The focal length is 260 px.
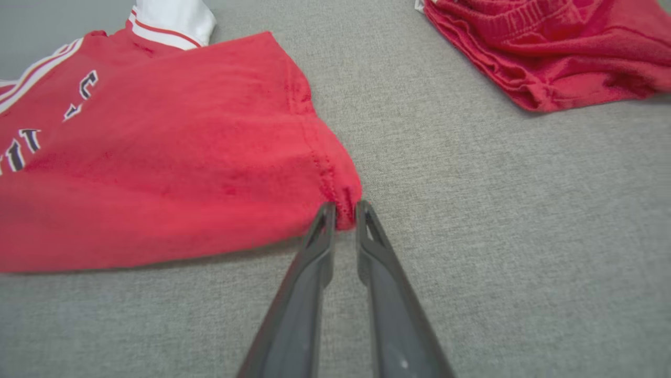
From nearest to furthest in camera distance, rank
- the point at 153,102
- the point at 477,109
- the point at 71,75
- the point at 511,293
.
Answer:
the point at 511,293 → the point at 153,102 → the point at 477,109 → the point at 71,75

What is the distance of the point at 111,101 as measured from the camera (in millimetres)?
139

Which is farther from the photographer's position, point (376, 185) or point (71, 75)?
point (71, 75)

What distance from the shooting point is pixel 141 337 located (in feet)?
0.38

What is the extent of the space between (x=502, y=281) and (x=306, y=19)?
25.8 cm

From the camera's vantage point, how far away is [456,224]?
128 mm

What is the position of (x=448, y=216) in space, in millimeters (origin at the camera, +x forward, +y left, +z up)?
(131, -57, -14)

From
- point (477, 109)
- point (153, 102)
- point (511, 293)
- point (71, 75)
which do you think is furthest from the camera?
point (71, 75)

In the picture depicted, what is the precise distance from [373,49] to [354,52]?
0.61 inches

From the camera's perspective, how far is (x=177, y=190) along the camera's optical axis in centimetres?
12.3

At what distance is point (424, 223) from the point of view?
0.13 metres

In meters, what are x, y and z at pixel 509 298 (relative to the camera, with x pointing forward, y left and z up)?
(0.111, -0.076, -0.048)

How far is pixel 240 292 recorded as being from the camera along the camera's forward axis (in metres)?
0.12

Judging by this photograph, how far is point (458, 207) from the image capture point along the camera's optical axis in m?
0.13

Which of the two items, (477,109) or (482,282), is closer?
(482,282)

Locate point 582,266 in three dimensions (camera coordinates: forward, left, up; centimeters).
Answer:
(11.2, -11.1, -3.5)

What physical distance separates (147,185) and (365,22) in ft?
0.70

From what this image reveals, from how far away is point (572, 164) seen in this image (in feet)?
0.45

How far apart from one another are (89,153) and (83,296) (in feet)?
0.24

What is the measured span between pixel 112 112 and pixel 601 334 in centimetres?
25.3

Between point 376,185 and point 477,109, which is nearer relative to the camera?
point 376,185

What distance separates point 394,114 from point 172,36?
19.2cm

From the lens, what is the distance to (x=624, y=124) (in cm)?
14.8
